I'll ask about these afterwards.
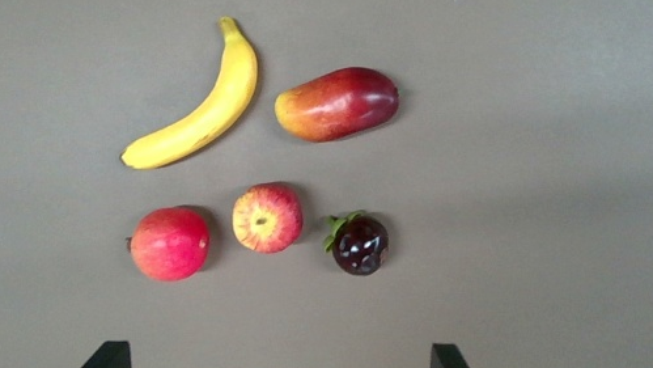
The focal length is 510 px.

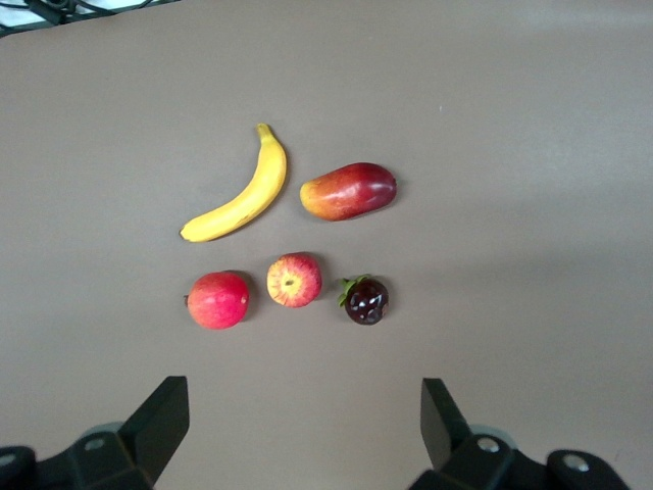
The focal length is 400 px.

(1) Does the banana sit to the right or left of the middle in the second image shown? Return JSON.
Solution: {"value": "left"}
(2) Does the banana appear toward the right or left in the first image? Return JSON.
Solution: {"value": "left"}
